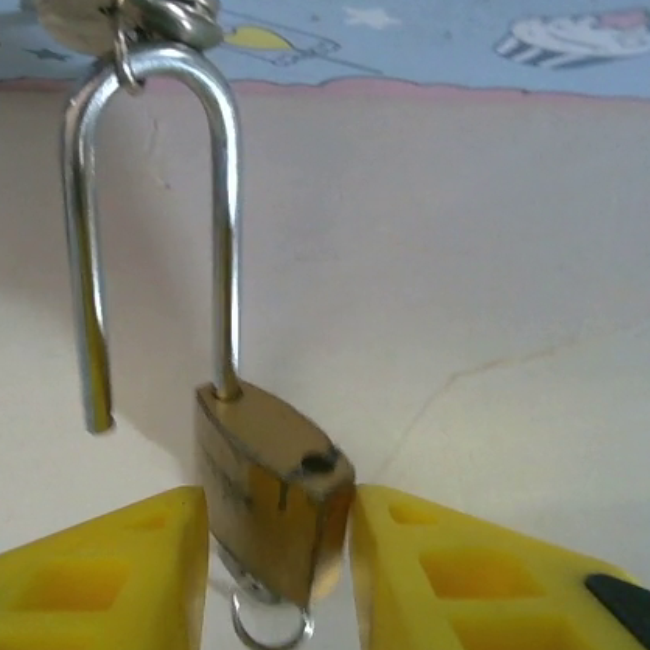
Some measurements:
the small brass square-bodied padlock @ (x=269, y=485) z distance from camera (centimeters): 9
